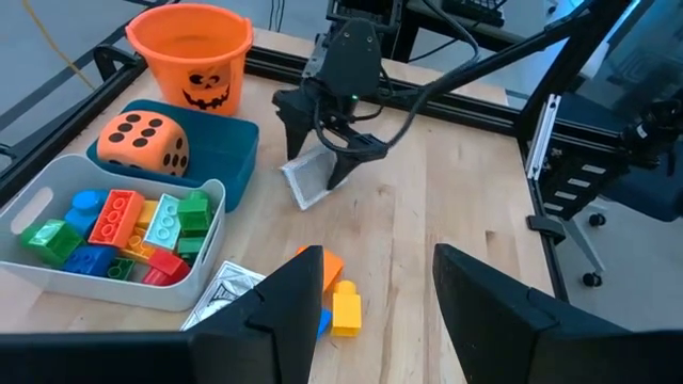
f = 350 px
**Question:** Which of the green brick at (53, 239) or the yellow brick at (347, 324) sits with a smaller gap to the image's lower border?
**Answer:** the yellow brick

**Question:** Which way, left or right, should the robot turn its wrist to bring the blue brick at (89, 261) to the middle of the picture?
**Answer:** left

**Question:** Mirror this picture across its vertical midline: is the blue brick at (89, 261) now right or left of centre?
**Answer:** right

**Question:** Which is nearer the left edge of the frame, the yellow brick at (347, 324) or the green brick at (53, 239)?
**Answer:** the green brick

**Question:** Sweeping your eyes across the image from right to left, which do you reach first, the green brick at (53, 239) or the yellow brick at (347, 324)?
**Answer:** the yellow brick

